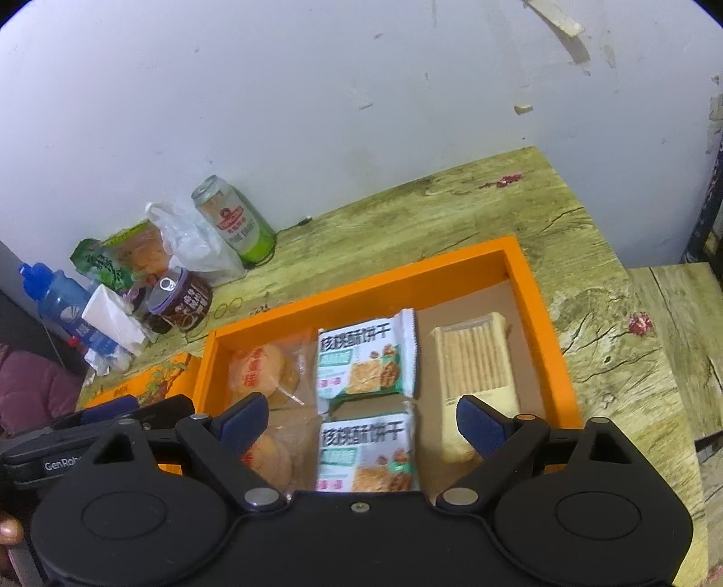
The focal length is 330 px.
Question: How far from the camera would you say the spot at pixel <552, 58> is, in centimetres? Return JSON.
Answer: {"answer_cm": 32.1}

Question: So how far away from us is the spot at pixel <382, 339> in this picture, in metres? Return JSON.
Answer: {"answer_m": 0.321}

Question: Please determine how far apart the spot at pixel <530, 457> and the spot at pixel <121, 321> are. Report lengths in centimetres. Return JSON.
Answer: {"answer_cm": 69.9}

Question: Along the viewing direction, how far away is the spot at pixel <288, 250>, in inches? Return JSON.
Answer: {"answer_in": 21.5}

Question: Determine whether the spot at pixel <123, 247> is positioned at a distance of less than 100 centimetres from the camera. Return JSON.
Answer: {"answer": true}

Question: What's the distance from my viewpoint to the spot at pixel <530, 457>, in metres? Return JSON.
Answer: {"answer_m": 0.069}

